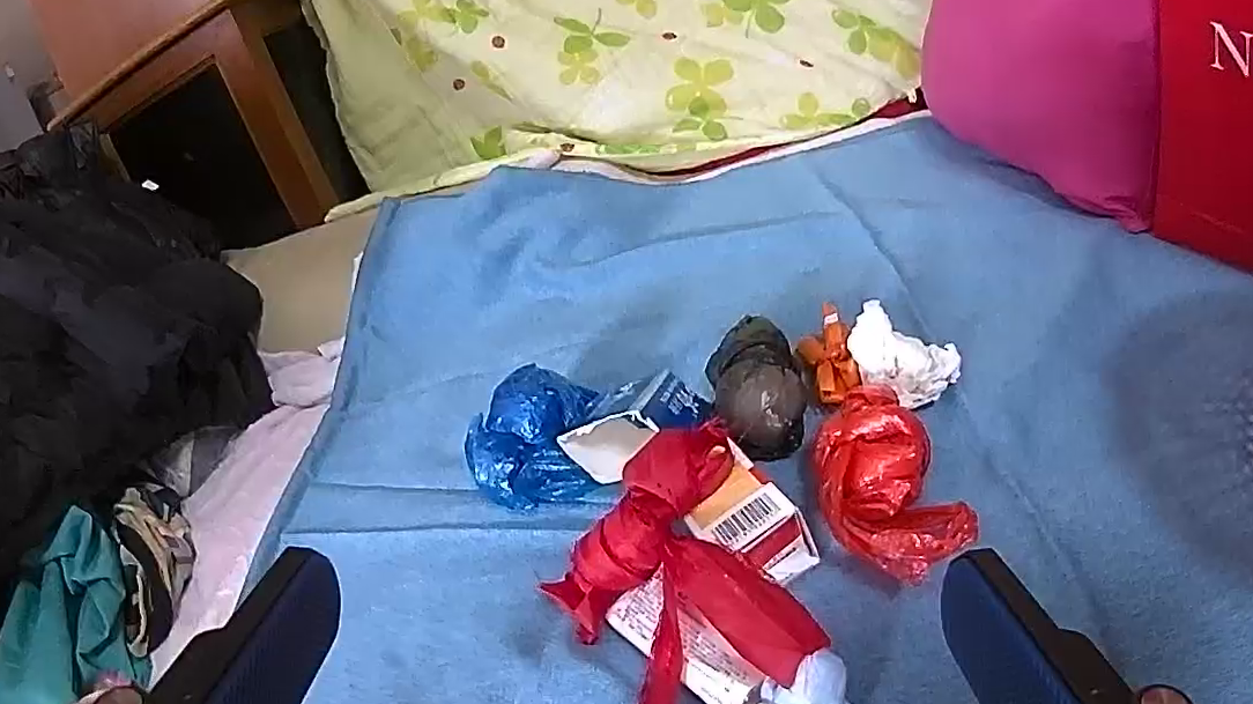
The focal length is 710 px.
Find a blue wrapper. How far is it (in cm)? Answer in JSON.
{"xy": [518, 467], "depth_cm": 43.2}
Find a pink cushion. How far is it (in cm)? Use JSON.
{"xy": [1038, 66], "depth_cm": 49.2}
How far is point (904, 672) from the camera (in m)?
0.28
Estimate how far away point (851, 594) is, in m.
0.32
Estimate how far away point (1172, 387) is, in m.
0.34
